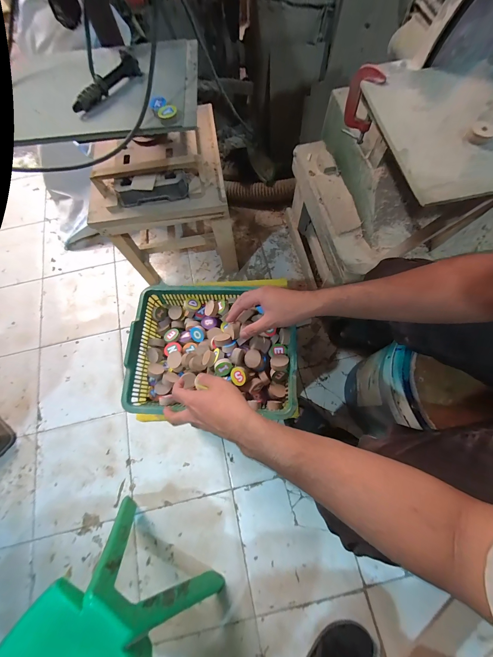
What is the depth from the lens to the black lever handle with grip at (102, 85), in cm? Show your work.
Edge pixels: (72, 106), (138, 61)
True size across the line of sight ≈ 13.6 cm
Apparent size = √((138 − 72)² + (106 − 61)²) = 80 px
Focal length ≈ 250 px
Depth = focal length × true size / apparent size = 250 × 13.6 / 80 = 42.5 cm
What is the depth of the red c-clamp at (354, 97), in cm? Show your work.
Edge pixels: (382, 71), (357, 141)
True size across the line of sight ≈ 12.1 cm
Apparent size = √((382 − 357)² + (141 − 71)²) = 74 px
Depth = focal length × true size / apparent size = 250 × 12.1 / 74 = 40.9 cm
